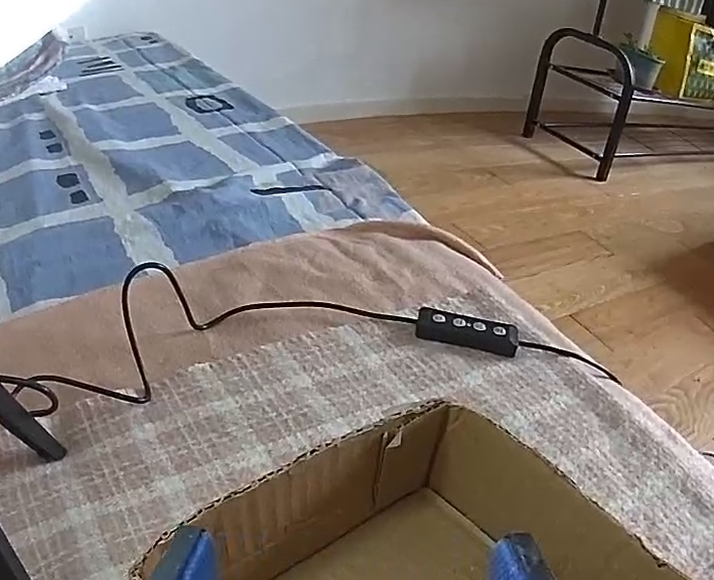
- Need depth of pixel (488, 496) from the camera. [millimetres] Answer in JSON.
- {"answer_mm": 271}
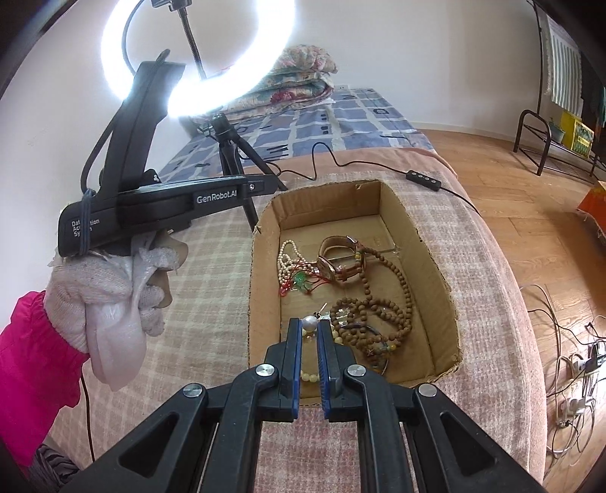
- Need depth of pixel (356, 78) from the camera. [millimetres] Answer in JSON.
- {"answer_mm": 1115}
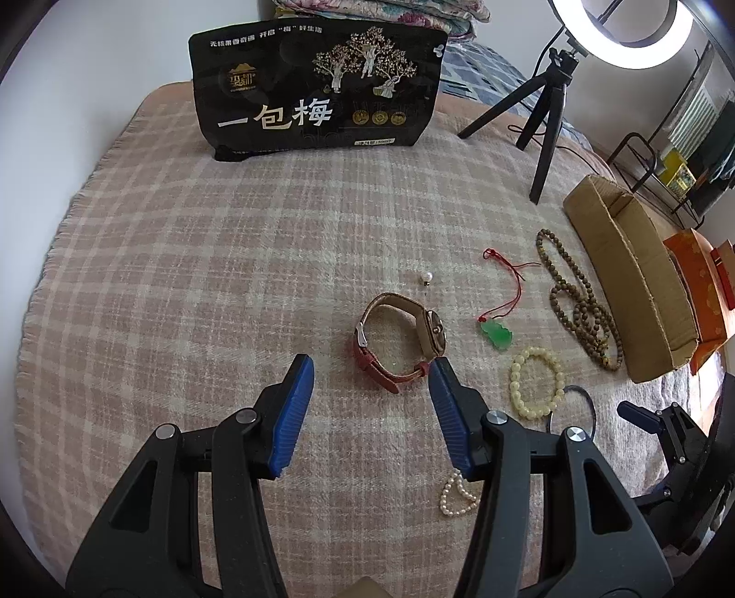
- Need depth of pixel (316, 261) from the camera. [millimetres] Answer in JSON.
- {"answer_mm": 208}
